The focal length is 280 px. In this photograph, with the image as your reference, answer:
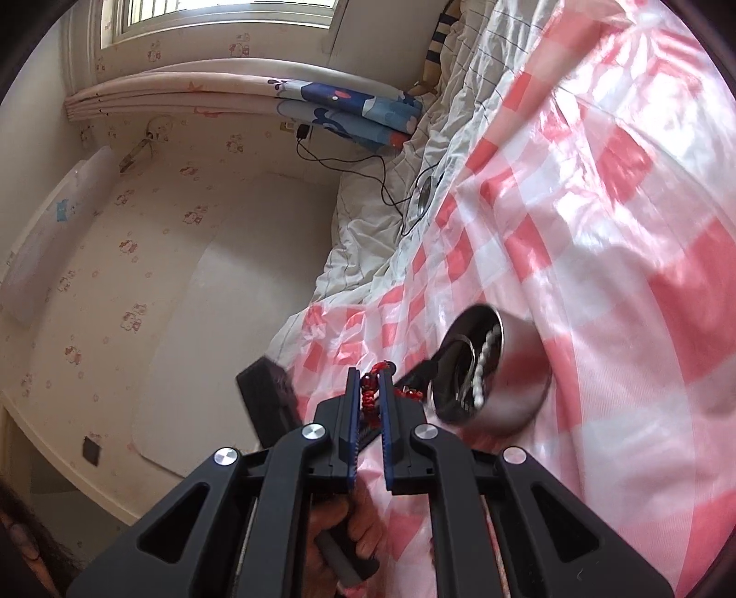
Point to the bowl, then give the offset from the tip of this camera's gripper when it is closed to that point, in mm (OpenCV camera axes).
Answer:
(520, 396), offset (95, 20, 27)

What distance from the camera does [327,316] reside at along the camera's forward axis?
612mm

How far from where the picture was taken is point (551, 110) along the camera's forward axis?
0.187 meters

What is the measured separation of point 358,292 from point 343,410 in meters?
0.615

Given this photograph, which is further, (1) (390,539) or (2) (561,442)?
(1) (390,539)

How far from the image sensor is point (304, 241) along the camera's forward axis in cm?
110.9

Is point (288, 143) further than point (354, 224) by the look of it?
Yes

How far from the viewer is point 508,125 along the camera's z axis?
0.256 meters

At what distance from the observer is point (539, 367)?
0.511ft

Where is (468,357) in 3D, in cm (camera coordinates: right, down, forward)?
(8.3, 4.1, 22.6)

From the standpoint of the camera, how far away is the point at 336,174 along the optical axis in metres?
1.168

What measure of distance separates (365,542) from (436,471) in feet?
0.601

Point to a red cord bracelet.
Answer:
(368, 396)

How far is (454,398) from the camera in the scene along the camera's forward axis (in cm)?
21.1

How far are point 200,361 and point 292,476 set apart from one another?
924 millimetres

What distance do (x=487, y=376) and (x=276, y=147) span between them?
1.310 metres

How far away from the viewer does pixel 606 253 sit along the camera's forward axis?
4.50 inches

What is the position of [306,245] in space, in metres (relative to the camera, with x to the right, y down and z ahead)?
(-0.254, -0.250, 1.103)

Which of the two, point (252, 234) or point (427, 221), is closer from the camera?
point (427, 221)
